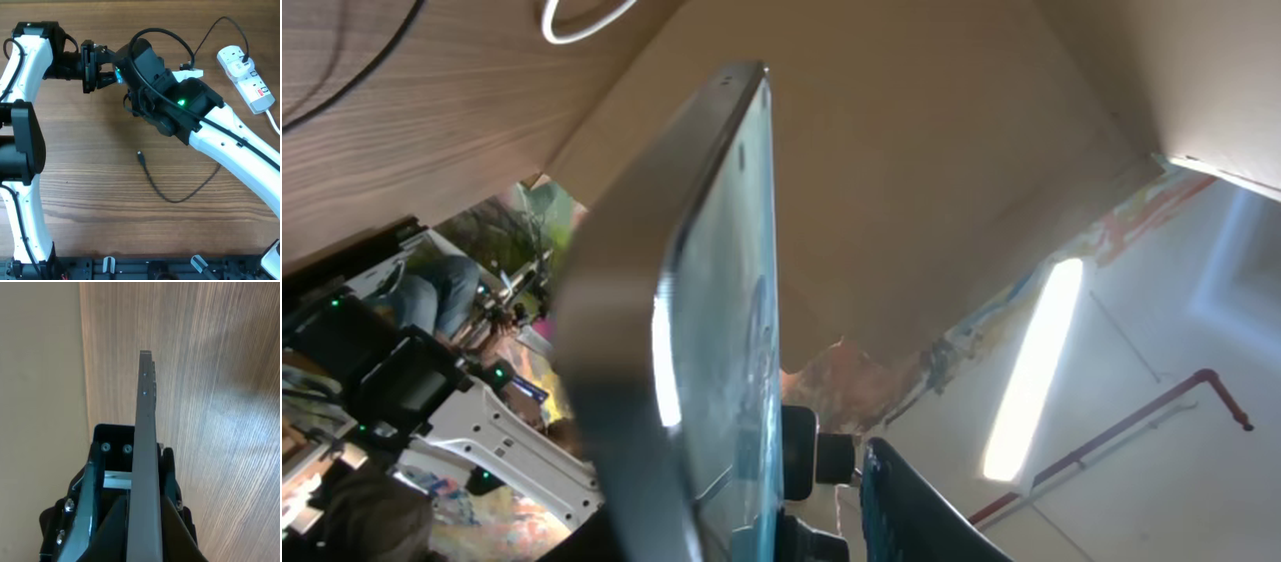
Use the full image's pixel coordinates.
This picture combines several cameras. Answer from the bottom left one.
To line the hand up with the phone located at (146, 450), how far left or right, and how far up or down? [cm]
Right: 0.1 cm and up: 1.6 cm
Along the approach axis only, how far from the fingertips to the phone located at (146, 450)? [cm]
1.2 cm
